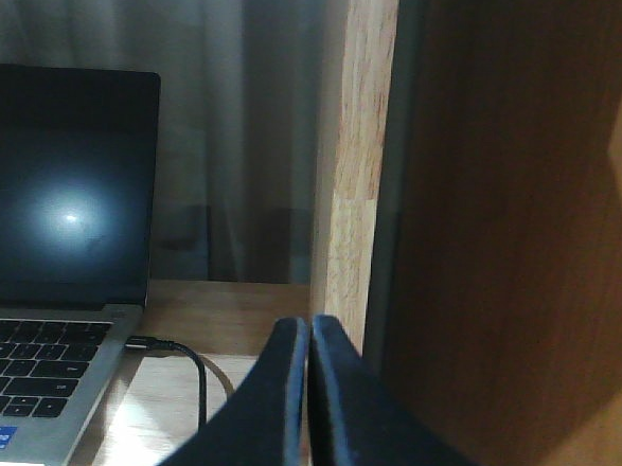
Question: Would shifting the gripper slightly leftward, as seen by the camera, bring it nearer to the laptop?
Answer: Yes

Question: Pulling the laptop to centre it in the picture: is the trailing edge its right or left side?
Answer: Left

